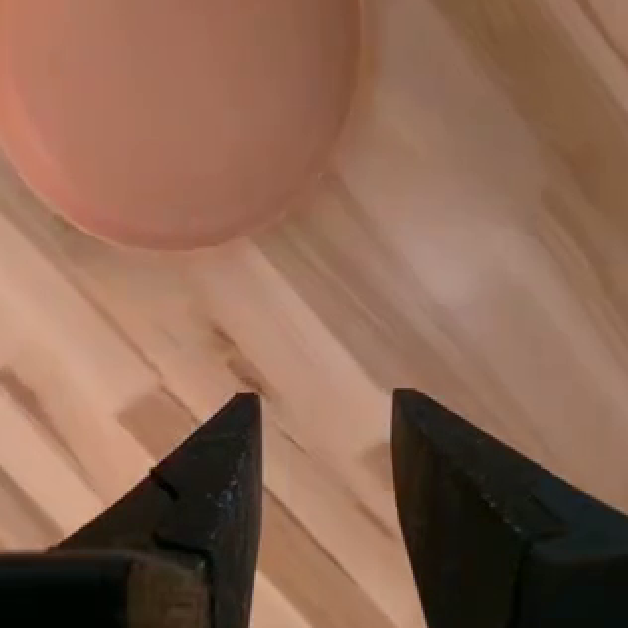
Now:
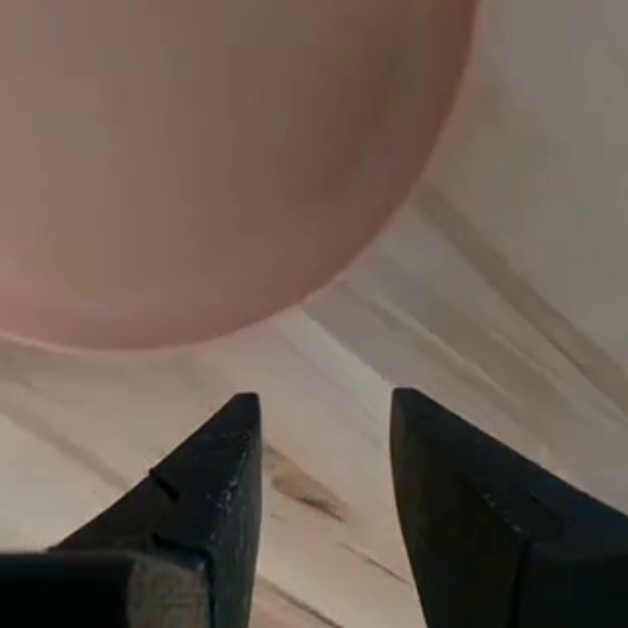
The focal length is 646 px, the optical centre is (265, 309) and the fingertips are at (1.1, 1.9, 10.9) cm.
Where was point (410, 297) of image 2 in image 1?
[320, 245]
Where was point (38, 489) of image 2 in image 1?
[81, 341]
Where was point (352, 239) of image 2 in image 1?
[285, 198]
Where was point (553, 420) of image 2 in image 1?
[417, 356]
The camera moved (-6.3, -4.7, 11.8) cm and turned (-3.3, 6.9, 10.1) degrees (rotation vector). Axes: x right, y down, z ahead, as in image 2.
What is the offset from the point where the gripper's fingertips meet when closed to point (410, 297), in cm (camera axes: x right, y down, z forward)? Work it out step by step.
Match in image 1: (320, 245)
Lens distortion: small
With the camera's turn undone = (320, 245) rotated by (3.3, -6.9, -10.1) degrees = (227, 206)
Parallax in x = 227 − 410 = -183 px
Pixels from centre = 227 − 265 = -38 px
Depth = (focal length × move right − pixels from centre × move ahead) ÷ parallax = (646 × (-6.3) − (-38) × 11.8) ÷ (-183) = (-4069.8 − (-448.4)) ÷ (-183) = -3621.4 ÷ (-183) = 19.8 cm
Right of the camera = (x − centre x) × depth ÷ focal length = (410 − 265) × 19.8 ÷ 646 = 4.4 cm
Down from the camera = (y − centre y) × depth ÷ focal length = (297 − 309) × 19.8 ÷ 646 = -0.4 cm
Offset = (right, down, depth) − fingertips = (4.4, -0.4, 19.8) − (1.1, 1.9, 10.9) = (3.3, -2.3, 8.9) cm
Would closing now pinch that exact spot? no
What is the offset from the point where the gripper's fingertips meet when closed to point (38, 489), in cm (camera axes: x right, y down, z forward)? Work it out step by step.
Match in image 1: (81, 341)
Lens distortion: small
With the camera's turn undone = (81, 341) rotated by (3.3, -6.9, -10.1) degrees = (0, 345)
Parallax in y = 345 − 489 = -144 px
Pixels from centre = 345 − 309 = 36 px
Depth = (focal length × move down − pixels from centre × move ahead) ÷ parallax = (646 × (-4.7) − 36 × 11.8) ÷ (-144) = (-3036.2 − 424.8) ÷ (-144) = -3461 ÷ (-144) = 24.0 cm
Right of the camera = (x − centre x) × depth ÷ focal length = (38 − 265) × 24.0 ÷ 646 = -8.4 cm
Down from the camera = (y − centre y) × depth ÷ focal length = (489 − 309) × 24.0 ÷ 646 = 6.7 cm
Offset = (right, down, depth) − fingertips = (-8.4, 6.7, 24.0) − (1.1, 1.9, 10.9) = (-9.5, 4.8, 13.1) cm
Would closing now pinch that exact spot? no
